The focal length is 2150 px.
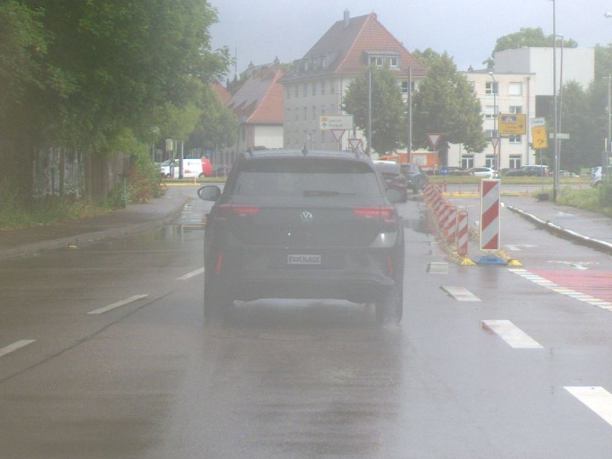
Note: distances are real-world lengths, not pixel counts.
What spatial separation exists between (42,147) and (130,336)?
3414 cm

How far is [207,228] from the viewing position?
59.2 feet

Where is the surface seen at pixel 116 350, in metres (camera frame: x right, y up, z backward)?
(-1.41, -0.90, -16.20)

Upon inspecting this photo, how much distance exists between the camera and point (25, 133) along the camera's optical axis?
5116cm

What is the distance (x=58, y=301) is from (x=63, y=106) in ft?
97.5

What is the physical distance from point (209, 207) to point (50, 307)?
1.56 metres

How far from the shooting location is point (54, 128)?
2201 inches

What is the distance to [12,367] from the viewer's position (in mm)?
15283

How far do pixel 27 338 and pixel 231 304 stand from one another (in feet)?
5.83

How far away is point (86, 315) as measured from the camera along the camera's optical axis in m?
19.5

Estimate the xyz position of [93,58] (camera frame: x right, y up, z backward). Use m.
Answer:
(-4.70, 3.74, -47.61)

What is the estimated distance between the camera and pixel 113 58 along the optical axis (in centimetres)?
4871

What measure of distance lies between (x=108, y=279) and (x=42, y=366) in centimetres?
263

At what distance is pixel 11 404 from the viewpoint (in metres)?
12.9

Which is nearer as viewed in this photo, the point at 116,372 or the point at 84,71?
the point at 116,372

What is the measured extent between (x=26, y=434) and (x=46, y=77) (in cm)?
3151

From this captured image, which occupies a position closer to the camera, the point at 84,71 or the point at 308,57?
the point at 308,57

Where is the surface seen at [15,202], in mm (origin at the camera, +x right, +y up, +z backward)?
(-5975, 555, -44504)

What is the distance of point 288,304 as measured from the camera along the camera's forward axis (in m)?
18.1

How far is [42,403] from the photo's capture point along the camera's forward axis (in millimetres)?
12981

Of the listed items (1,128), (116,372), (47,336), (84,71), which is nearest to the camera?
(116,372)

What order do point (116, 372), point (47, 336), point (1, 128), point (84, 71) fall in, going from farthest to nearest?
point (1, 128)
point (84, 71)
point (47, 336)
point (116, 372)

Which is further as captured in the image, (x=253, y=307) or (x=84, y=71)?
(x=84, y=71)
